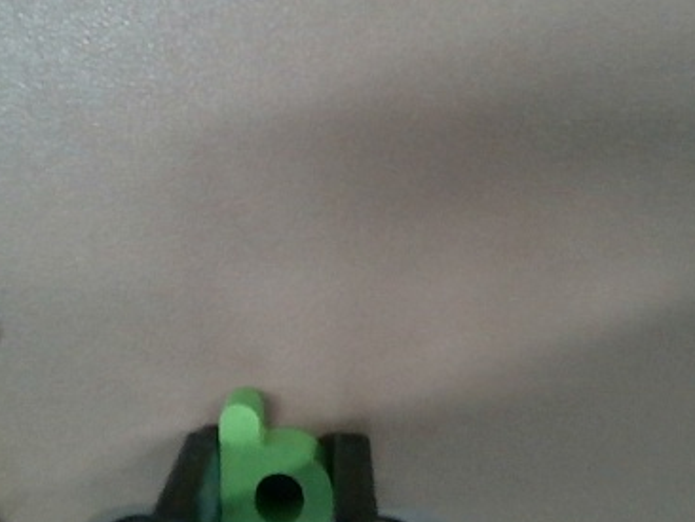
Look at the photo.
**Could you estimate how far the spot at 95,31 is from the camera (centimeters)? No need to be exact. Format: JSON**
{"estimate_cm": 14}

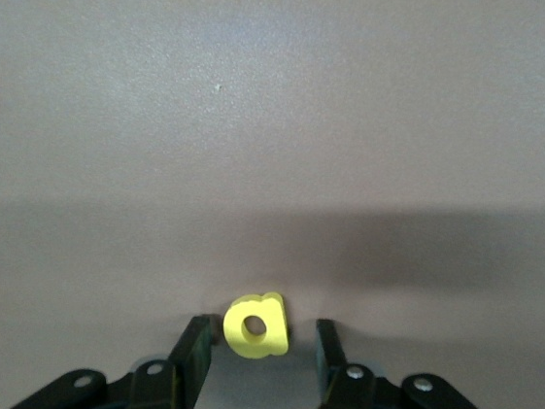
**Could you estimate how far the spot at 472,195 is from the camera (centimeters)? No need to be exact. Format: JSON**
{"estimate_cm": 14}

